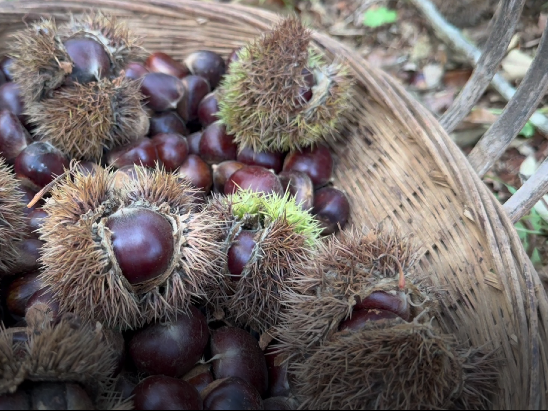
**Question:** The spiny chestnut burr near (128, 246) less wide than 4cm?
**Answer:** No.

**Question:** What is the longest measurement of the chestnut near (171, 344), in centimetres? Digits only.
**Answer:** 3.0

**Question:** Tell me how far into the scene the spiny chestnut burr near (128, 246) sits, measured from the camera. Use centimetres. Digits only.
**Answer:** 17.7

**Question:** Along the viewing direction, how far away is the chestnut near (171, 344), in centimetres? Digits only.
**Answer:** 20.1

